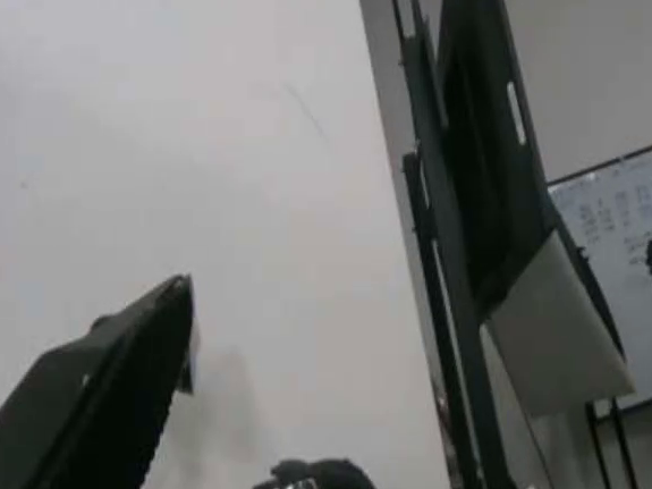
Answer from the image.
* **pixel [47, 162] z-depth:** 103.5 centimeters
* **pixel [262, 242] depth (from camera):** 94.1 centimeters
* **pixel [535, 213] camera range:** 82.0 centimeters
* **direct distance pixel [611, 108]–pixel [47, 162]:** 314.7 centimeters
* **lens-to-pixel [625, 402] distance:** 261.4 centimeters
